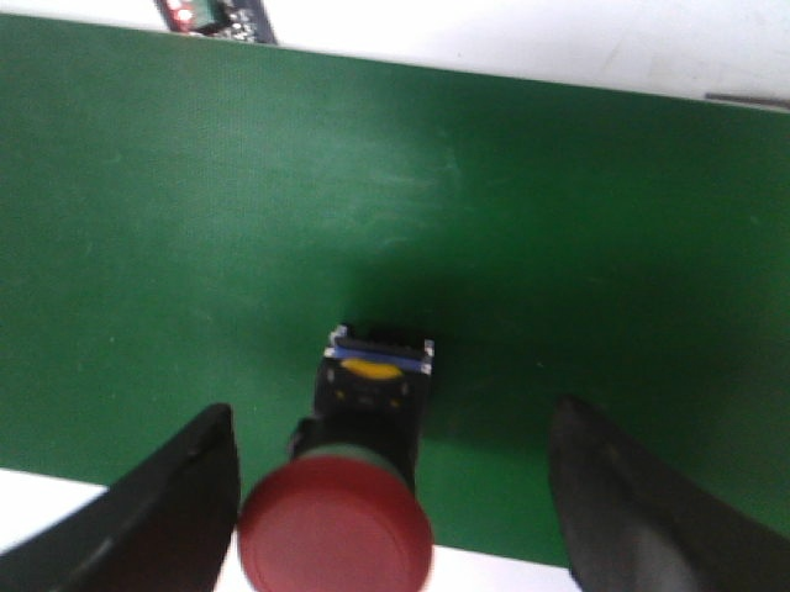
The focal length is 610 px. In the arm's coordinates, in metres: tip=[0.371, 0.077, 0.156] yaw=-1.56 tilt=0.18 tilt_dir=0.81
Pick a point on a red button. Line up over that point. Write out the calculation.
Red button: at (330, 524)
Where the gripper would land: (422, 381)
Error right in the picture ≈ -0.012 m
Error up in the picture ≈ -0.009 m
Picture right, in the arm's axes = (cos(yaw), sin(yaw)) = (cos(-1.56), sin(-1.56)) = (0.011, -1.000)
Picture up, in the arm's axes = (-sin(yaw), cos(yaw)) = (1.000, 0.011)
Move = error right * picture right + error up * picture up = -0.012 * (0.011, -1.000) + (-0.009) * (1.000, 0.011) = (-0.009, 0.012) m
New position = tip + move = (0.371, 0.077) + (-0.009, 0.012) = (0.362, 0.089) m
Length of the move = sqrt((-0.009)^2 + 0.012^2) = 0.015 m
Lined up before moving (within 0.02 m)? 0.015 < 0.02, so yes
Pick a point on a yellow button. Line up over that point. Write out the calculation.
Yellow button: at (374, 370)
Where the gripper would land: (422, 381)
Error right in the picture ≈ -0.011 m
Error up in the picture ≈ 0.003 m
Picture right, in the arm's axes = (cos(yaw), sin(yaw)) = (cos(-1.56), sin(-1.56)) = (0.011, -1.000)
Picture up, in the arm's axes = (-sin(yaw), cos(yaw)) = (1.000, 0.011)
Move = error right * picture right + error up * picture up = -0.011 * (0.011, -1.000) + 0.003 * (1.000, 0.011) = (0.003, 0.011) m
New position = tip + move = (0.371, 0.077) + (0.003, 0.011) = (0.374, 0.088) m
Length of the move = sqrt(0.003^2 + 0.011^2) = 0.011 m
Lined up before moving (within 0.02 m)? 0.011 < 0.02, so yes
